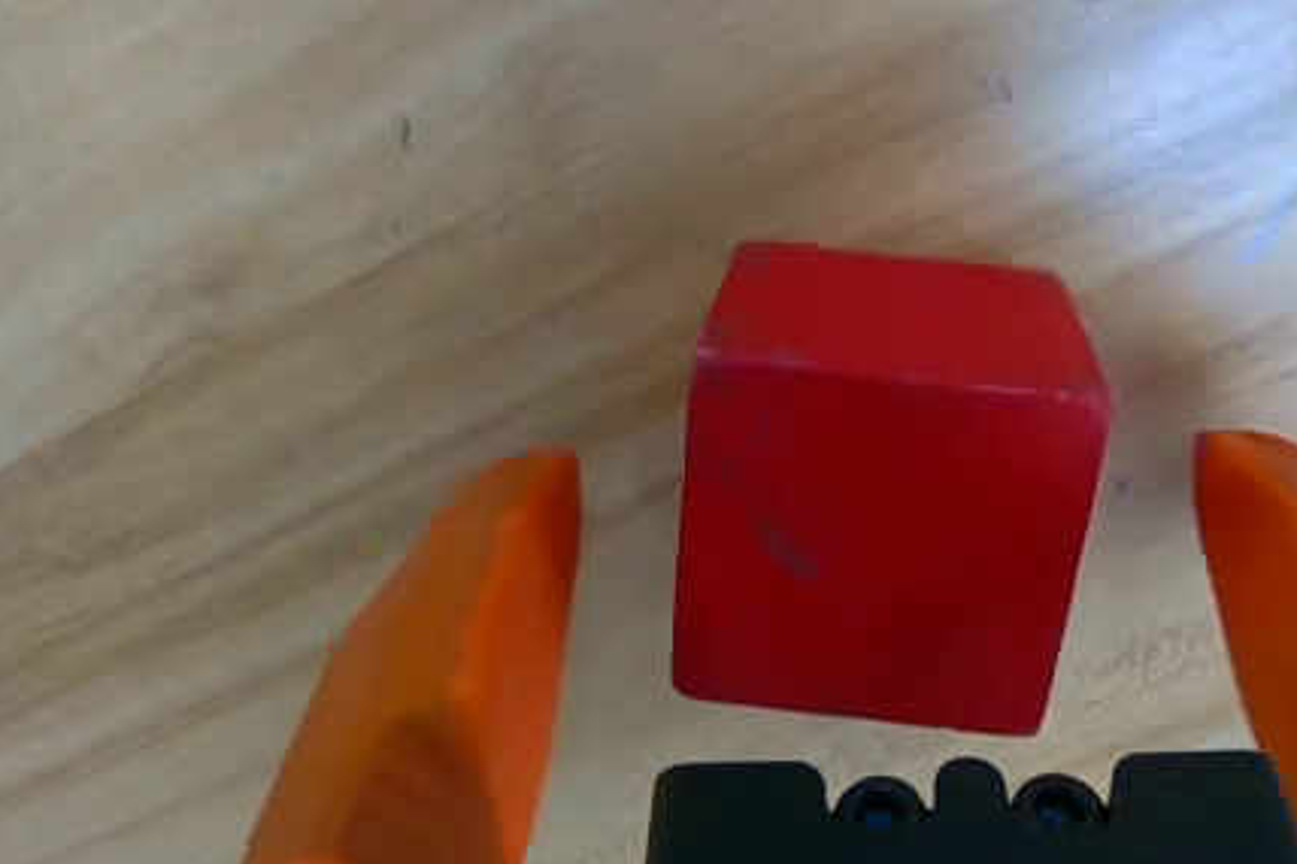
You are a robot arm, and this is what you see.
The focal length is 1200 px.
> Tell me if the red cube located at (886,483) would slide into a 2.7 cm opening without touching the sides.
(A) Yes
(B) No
(B)
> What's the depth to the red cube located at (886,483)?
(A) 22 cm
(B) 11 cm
(B)
